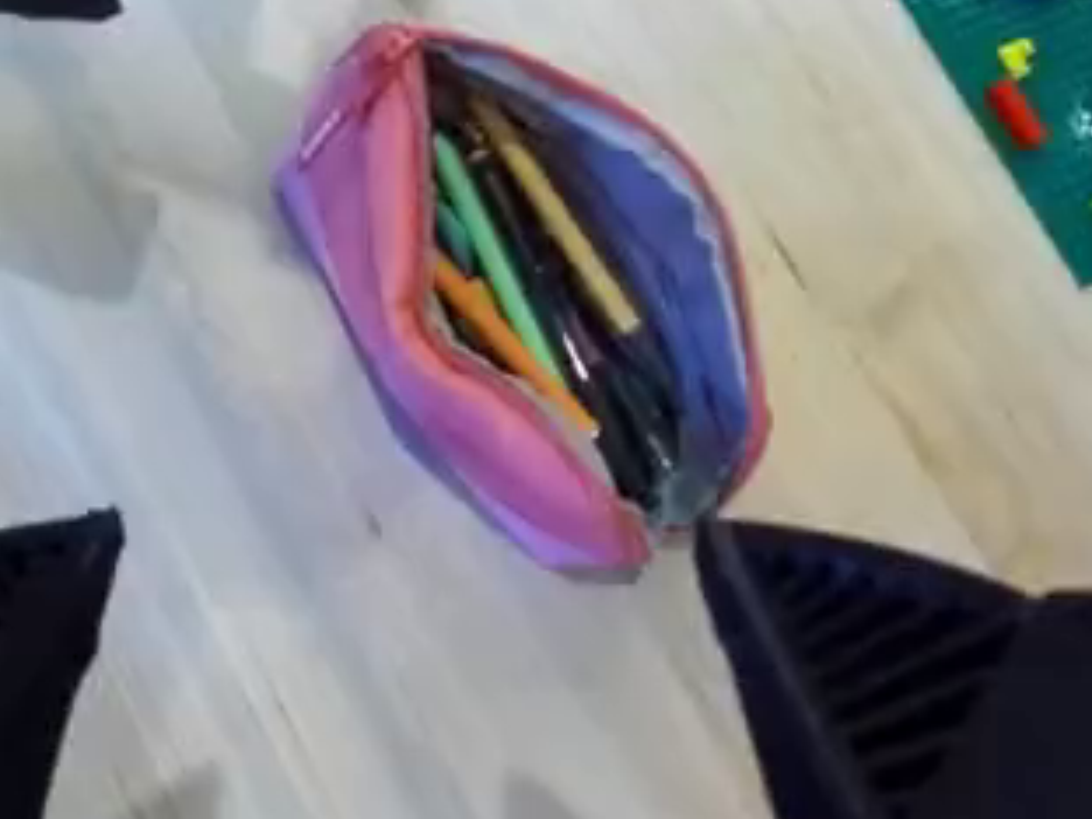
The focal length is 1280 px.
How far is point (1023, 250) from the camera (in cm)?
55.7
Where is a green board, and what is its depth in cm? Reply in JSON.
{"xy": [978, 12], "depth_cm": 58.5}
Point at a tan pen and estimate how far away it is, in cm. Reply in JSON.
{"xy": [558, 218], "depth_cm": 48.1}
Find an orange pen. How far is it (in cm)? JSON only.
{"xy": [463, 292], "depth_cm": 47.6}
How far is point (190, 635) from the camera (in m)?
0.471
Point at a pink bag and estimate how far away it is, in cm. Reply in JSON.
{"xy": [355, 183], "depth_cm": 45.9}
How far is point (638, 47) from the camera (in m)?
0.563
